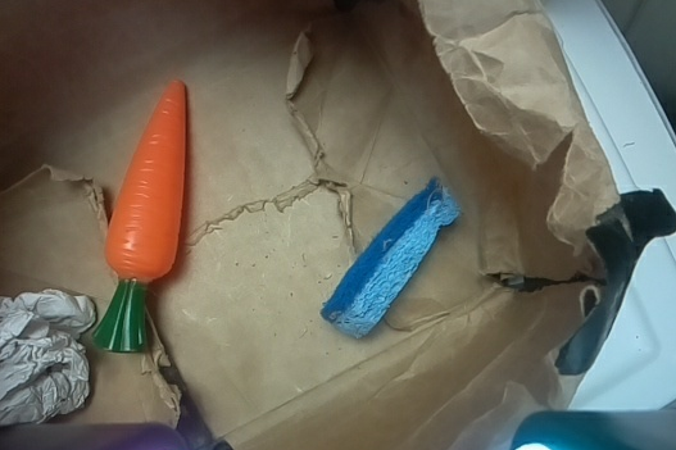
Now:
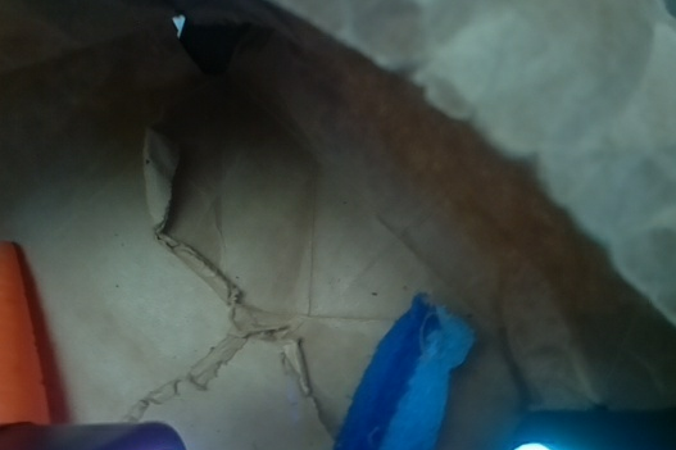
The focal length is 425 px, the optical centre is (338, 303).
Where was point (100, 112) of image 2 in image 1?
[264, 14]
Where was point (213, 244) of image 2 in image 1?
[315, 118]
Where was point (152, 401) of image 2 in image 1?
[246, 209]
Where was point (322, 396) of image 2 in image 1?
[356, 232]
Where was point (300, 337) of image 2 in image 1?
[352, 194]
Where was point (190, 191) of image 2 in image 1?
[309, 81]
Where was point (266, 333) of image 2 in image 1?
[332, 184]
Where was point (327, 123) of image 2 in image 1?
[407, 63]
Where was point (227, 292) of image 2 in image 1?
[316, 150]
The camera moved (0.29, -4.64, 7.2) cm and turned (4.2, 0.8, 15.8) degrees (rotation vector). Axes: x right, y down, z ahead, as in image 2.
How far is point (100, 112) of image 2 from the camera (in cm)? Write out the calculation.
Same point in image 1: (264, 14)
Lens distortion: too large to triangulate
Depth by eye ≈ 12.6 cm
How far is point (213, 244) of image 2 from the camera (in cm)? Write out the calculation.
Same point in image 1: (315, 118)
Lens distortion: small
Without the rotation = (315, 118) rotated by (-4.2, -0.8, -15.8) degrees = (266, 167)
Shift in y = 167 − 244 = -77 px
Pixels from centre = 167 − 303 = -136 px
Depth = (focal length × move down − pixels from centre × move ahead) / shift = (425 × (-4.64) − (-136) × 7.2) / (-77) = (-1972 − (-979.2)) / (-77) = -992.8 / (-77) = 12.9 cm
